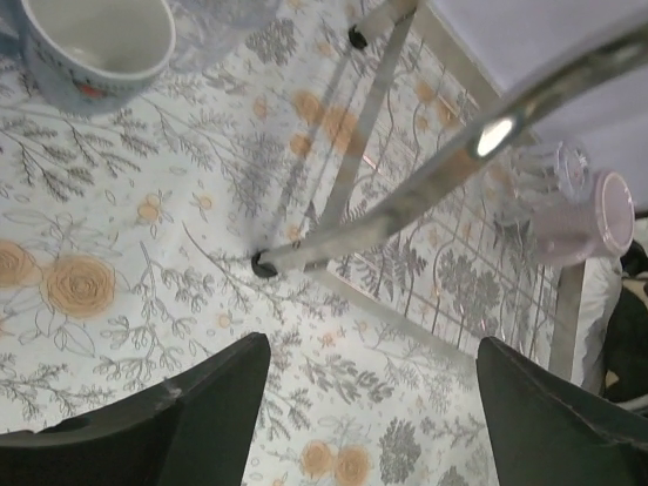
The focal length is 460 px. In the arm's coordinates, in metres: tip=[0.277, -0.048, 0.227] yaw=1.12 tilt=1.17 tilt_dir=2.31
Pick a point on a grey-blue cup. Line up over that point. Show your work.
Grey-blue cup: at (92, 53)
Spot straight below the gripper: (159, 351)
Error right in the image ~ -0.058 m
Error up in the image ~ 0.194 m
Image right, in the arm's axes = (cos(yaw), sin(yaw)) = (cos(1.12), sin(1.12)) = (0.436, 0.900)
Image up, in the arm's axes = (-sin(yaw), cos(yaw)) = (-0.900, 0.436)
Move = error right * image right + error up * image up = -0.058 * (0.436, 0.900) + 0.194 * (-0.900, 0.436) = (-0.200, 0.032) m
Goal = tip + move = (0.277, -0.048) + (-0.200, 0.032) = (0.077, -0.016) m
Distance to move = sqrt((-0.200)**2 + 0.032**2) = 0.203 m
Lined up to begin with (within 0.02 m)? 0.203 >= 0.02, so no
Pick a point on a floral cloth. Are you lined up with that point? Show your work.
Floral cloth: at (136, 211)
Spot straight below the gripper: (159, 351)
Error right in the image ~ -0.022 m
Error up in the image ~ 0.094 m
Image right, in the arm's axes = (cos(yaw), sin(yaw)) = (cos(1.12), sin(1.12)) = (0.436, 0.900)
Image up, in the arm's axes = (-sin(yaw), cos(yaw)) = (-0.900, 0.436)
Move = error right * image right + error up * image up = -0.022 * (0.436, 0.900) + 0.094 * (-0.900, 0.436) = (-0.094, 0.021) m
Goal = tip + move = (0.277, -0.048) + (-0.094, 0.021) = (0.183, -0.027) m
Distance to move = sqrt((-0.094)**2 + 0.021**2) = 0.096 m
Lined up (within 0.02 m)? 0.096 >= 0.02, so no
